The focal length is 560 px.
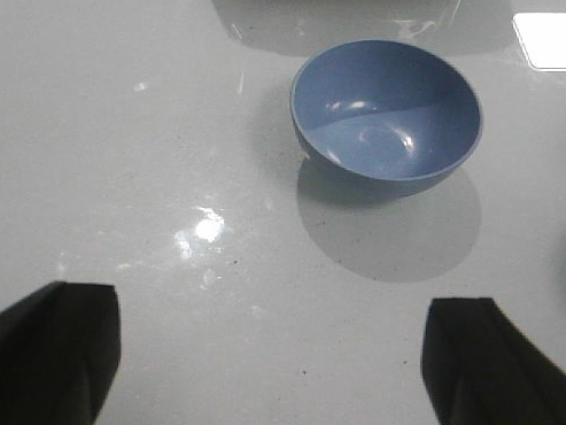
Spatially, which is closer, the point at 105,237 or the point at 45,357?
the point at 45,357

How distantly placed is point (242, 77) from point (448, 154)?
0.616 ft

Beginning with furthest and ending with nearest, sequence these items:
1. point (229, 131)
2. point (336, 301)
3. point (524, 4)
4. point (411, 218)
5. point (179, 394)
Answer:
1. point (524, 4)
2. point (229, 131)
3. point (411, 218)
4. point (336, 301)
5. point (179, 394)

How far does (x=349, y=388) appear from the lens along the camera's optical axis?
342 millimetres

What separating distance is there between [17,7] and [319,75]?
298 mm

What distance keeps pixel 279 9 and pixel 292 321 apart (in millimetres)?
313

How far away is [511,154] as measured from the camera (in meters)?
0.45

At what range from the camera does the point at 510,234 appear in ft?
1.34

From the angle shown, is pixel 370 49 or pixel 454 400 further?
pixel 370 49

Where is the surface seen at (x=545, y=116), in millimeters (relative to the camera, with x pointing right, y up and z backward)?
(220, 80, -474)

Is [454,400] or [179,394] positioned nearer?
[454,400]

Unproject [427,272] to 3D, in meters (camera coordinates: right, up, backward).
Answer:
(0.099, -0.041, -0.387)

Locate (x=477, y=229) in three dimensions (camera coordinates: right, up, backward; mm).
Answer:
(140, -12, -409)

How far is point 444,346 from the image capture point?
0.10m

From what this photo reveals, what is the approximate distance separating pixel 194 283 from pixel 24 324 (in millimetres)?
285

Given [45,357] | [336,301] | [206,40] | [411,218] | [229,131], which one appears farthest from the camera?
[206,40]

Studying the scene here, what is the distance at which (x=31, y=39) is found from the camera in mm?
494

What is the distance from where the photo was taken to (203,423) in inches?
12.90

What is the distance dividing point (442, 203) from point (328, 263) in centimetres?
10.2

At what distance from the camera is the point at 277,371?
346 millimetres

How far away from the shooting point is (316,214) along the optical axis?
40.9 cm

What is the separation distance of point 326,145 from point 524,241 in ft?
0.52

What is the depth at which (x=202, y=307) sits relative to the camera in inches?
14.39
